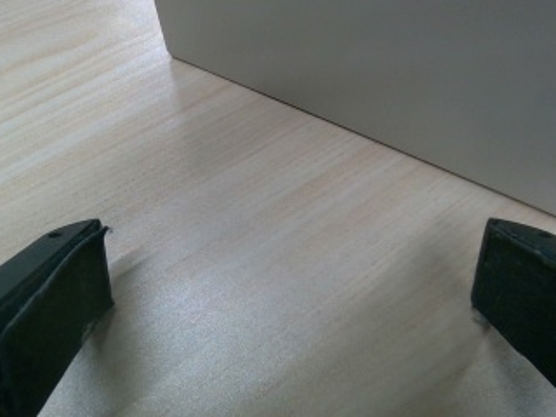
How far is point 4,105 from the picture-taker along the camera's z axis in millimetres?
122

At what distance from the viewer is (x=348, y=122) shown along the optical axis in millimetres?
122

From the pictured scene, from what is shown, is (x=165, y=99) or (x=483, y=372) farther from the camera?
(x=165, y=99)

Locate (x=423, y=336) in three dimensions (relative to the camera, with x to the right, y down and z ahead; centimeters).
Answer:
(3.6, 3.2, 9.7)

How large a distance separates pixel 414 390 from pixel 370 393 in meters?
0.010

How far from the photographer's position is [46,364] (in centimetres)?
6.3

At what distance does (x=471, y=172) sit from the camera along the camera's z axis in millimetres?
115

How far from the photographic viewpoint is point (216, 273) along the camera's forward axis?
0.330ft

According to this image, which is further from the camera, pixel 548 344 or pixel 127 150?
pixel 127 150

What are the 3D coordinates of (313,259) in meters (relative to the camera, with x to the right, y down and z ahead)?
(0.009, 0.014, 0.104)

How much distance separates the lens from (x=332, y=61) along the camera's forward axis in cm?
10.6

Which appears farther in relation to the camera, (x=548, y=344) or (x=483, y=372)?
(x=483, y=372)

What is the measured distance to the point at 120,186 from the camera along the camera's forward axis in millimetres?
111

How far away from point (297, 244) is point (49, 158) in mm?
82

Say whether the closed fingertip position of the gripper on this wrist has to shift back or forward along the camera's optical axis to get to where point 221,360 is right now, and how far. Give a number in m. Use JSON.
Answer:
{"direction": "back", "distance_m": 0.023}

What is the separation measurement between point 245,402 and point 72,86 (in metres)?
0.117

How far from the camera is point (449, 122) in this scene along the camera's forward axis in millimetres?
104

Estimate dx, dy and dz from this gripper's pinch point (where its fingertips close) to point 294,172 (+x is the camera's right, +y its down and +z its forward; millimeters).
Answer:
(3, -18, 3)

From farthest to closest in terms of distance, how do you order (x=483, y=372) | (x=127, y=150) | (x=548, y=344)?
1. (x=127, y=150)
2. (x=483, y=372)
3. (x=548, y=344)

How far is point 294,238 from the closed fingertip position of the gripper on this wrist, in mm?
8

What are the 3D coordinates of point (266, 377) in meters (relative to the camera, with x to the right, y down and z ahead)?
(-0.003, 0.040, 0.090)

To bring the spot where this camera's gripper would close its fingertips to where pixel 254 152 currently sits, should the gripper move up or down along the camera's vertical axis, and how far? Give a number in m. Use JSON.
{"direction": "up", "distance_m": 0.025}

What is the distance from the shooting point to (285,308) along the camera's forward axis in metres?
0.098

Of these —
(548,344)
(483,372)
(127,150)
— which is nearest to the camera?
(548,344)

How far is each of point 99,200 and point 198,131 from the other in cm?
3.8

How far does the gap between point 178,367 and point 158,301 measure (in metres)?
0.017

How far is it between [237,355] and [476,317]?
6.2 centimetres
